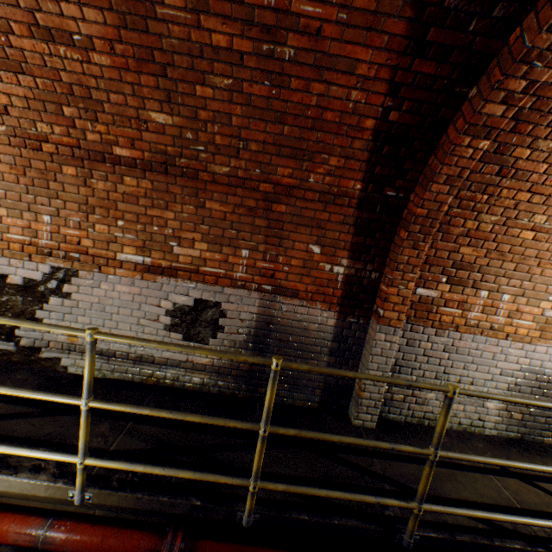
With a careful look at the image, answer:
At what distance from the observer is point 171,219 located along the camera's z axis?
3.02 metres

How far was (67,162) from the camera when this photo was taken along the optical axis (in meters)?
2.82

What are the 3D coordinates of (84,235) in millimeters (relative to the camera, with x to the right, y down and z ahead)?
(-2131, -447, 3078)

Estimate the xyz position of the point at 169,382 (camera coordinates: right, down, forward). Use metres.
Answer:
(-1.32, 1.32, 3.42)

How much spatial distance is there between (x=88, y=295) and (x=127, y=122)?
6.36 feet

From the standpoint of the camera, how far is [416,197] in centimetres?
270

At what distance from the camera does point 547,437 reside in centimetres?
360

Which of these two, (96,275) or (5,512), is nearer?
(5,512)

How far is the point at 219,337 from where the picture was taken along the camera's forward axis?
3283 mm

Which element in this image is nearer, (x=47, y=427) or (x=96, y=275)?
(x=47, y=427)

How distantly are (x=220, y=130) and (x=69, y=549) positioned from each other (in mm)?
3645

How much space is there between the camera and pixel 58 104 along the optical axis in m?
2.53

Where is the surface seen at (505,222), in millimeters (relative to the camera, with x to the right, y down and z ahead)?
(2415, -566, 2900)

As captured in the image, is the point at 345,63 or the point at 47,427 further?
the point at 47,427

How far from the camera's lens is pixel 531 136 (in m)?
2.35

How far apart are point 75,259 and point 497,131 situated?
422cm

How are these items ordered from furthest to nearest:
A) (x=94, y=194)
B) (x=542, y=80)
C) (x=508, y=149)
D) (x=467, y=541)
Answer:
1. (x=94, y=194)
2. (x=508, y=149)
3. (x=467, y=541)
4. (x=542, y=80)

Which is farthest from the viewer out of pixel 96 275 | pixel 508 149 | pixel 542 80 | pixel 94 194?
pixel 96 275

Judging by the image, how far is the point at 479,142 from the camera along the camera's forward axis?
222cm

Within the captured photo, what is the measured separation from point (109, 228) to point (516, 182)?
4181 mm

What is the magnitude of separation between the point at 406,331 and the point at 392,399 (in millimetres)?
912

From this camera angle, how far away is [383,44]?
195 centimetres

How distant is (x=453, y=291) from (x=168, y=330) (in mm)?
3372
